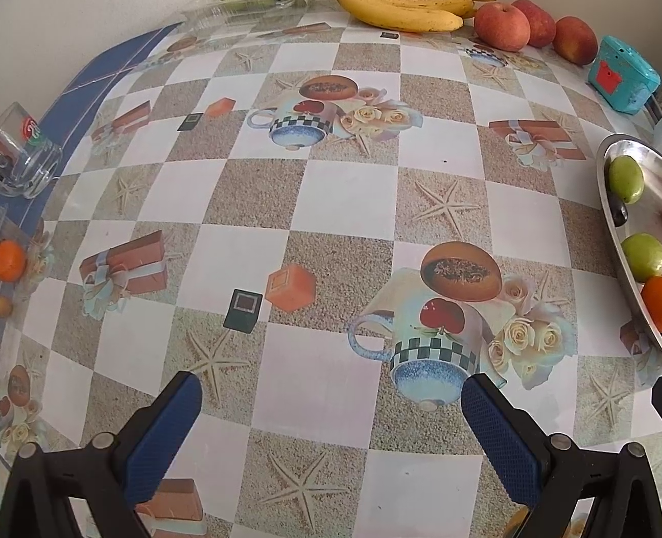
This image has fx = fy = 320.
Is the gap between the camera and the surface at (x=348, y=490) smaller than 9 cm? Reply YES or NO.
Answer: NO
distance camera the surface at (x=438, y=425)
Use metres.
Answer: 0.146 m
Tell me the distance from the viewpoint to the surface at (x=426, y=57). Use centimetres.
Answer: 26.1 cm
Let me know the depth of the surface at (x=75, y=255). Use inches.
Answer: 8.3 in
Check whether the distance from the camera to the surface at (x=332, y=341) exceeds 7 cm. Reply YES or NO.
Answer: YES
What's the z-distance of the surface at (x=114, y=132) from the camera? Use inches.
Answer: 10.6 in
